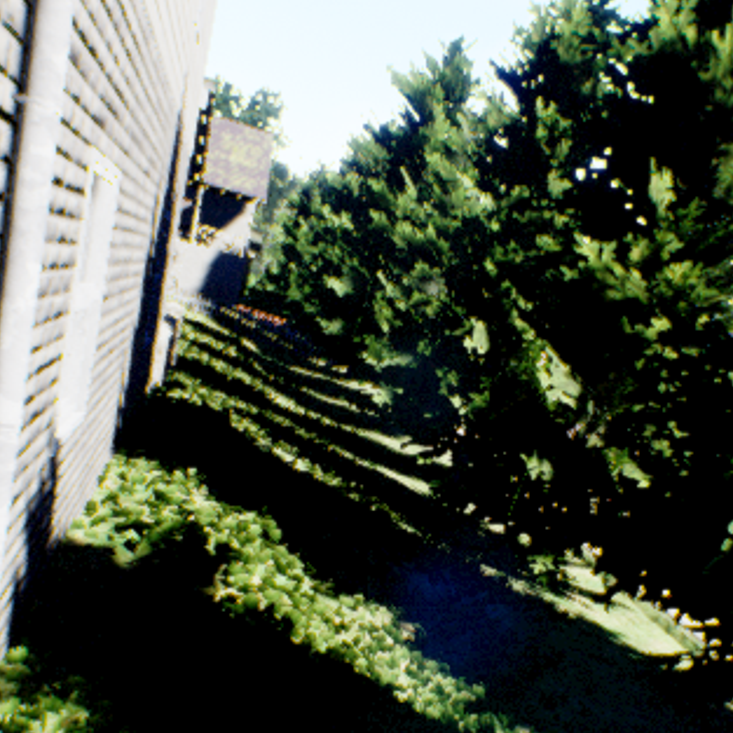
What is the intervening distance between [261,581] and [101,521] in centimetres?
129

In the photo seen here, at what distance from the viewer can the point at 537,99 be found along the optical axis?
16011 millimetres

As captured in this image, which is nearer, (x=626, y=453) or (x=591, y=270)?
(x=626, y=453)

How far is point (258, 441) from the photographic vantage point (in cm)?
1119

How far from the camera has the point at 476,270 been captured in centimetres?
1553

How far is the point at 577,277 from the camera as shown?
10168 millimetres

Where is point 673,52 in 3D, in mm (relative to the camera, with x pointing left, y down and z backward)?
(-3863, -3823, -9758)

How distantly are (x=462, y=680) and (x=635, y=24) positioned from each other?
10.1m

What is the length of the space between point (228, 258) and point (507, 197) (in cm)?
3388

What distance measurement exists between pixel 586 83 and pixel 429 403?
23.0 ft

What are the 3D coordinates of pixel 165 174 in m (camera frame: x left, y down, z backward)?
(1.99, -1.87, -8.25)

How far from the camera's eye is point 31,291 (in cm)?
265

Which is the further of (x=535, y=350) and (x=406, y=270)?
(x=406, y=270)

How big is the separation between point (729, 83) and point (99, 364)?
828 centimetres

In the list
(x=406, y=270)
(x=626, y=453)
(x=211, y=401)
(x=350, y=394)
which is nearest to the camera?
(x=626, y=453)

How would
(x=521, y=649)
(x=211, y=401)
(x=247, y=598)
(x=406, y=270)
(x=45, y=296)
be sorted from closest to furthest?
(x=45, y=296) < (x=247, y=598) < (x=521, y=649) < (x=211, y=401) < (x=406, y=270)

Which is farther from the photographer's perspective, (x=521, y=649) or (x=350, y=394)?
(x=350, y=394)

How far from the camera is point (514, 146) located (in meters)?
16.0

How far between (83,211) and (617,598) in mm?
10285

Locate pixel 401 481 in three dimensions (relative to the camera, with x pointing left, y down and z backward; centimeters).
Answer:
(-75, 237, -1496)

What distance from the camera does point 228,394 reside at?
1862 cm

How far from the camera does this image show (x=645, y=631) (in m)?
10.1

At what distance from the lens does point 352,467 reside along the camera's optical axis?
1399cm
